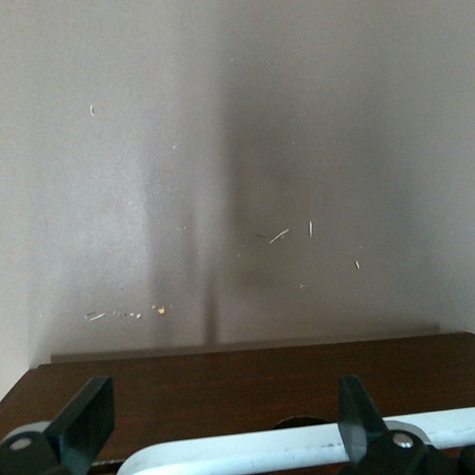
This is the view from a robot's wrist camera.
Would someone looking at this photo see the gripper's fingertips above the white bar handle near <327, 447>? yes
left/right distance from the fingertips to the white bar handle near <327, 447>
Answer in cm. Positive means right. 3.8
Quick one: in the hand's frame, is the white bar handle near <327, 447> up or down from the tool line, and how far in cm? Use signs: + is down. 1.1
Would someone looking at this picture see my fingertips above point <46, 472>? yes
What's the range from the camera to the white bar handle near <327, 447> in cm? 13.9
